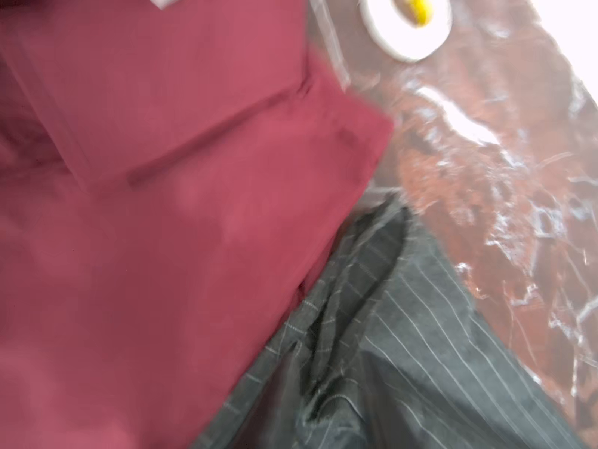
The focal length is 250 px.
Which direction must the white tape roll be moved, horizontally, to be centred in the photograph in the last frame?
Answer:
left
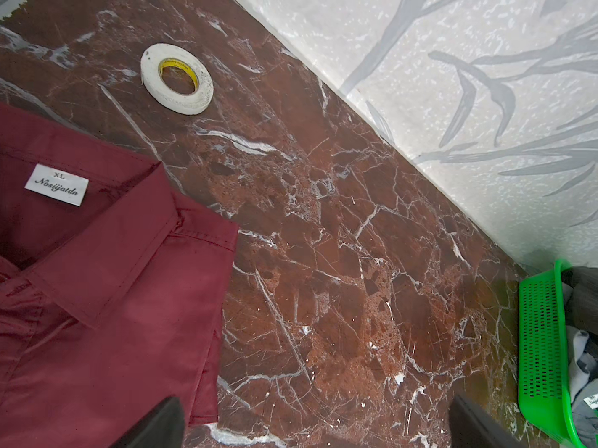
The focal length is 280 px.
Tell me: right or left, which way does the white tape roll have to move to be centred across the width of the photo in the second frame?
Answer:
right
